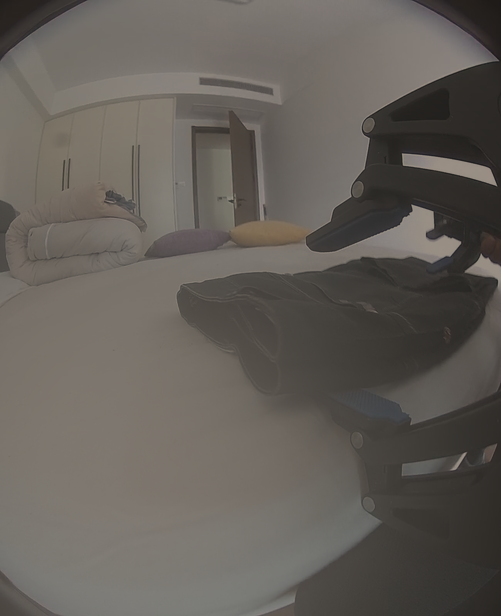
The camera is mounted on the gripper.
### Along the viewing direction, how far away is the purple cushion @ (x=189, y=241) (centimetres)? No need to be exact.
127cm

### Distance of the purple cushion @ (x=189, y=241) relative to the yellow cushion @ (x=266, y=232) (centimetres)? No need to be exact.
43cm

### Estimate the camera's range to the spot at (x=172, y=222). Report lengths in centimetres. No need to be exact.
267cm

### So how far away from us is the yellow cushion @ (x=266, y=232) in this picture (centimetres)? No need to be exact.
123cm

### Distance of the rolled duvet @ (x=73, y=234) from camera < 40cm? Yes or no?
no

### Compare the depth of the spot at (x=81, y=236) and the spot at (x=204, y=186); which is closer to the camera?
the spot at (x=81, y=236)

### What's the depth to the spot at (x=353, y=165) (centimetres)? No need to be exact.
164cm

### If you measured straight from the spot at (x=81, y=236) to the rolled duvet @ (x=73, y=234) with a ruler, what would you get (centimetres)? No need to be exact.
5cm

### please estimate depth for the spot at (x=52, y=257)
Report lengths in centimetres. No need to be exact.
83cm

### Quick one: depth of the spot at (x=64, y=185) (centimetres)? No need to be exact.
191cm

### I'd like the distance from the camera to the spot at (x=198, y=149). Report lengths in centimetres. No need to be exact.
289cm

